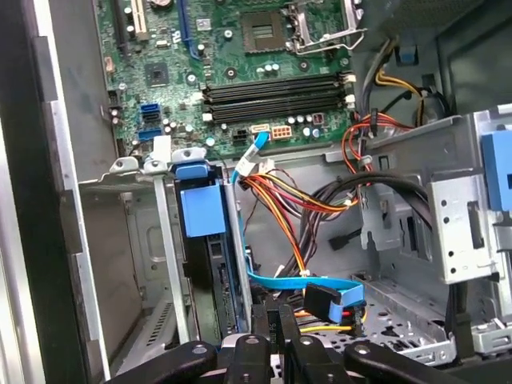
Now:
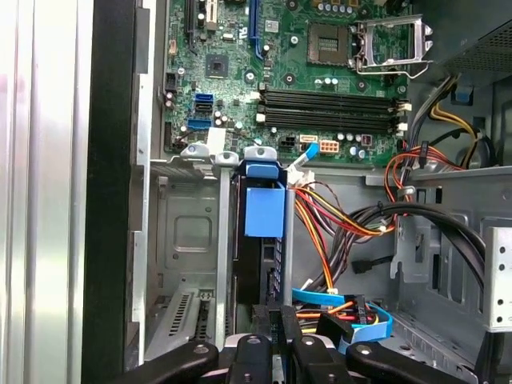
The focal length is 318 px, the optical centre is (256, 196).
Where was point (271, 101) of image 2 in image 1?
[216, 98]
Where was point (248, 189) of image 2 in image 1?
[181, 192]
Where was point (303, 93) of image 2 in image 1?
[247, 84]
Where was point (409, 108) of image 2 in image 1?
[353, 79]
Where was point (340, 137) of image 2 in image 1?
[291, 120]
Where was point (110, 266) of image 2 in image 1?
[56, 292]
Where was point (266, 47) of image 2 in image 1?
[201, 46]
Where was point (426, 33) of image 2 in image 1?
[356, 2]
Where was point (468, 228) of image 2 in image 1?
[420, 187]
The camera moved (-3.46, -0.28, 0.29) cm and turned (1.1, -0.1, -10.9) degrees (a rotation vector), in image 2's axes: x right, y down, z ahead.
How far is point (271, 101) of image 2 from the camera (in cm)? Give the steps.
Same point in image 1: (216, 98)
Lens distortion: small
Without the rotation = (216, 98) rotated by (-1.1, 0.1, 10.9) degrees = (235, 99)
Parallax in x = 235 − 271 = -36 px
Pixels from centre = 235 − 256 = -21 px
Depth = (focal length × move right − pixels from centre × move ahead) ÷ parallax = (318 × (-3.46) − (-21) × 0.29) ÷ (-36) = (-1100.28 − (-6.09)) ÷ (-36) = -1094.19 ÷ (-36) = 30.4 cm
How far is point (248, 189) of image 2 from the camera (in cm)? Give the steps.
Same point in image 1: (181, 192)
Lens distortion: small
Without the rotation = (181, 192) rotated by (-1.1, 0.1, 10.9) degrees = (183, 184)
Parallax in x = 183 − 248 = -65 px
Pixels from centre = 183 − 256 = -73 px
Depth = (focal length × move right − pixels from centre × move ahead) ÷ parallax = (318 × (-3.46) − (-73) × 0.29) ÷ (-65) = (-1100.28 − (-21.17)) ÷ (-65) = -1079.11 ÷ (-65) = 16.6 cm
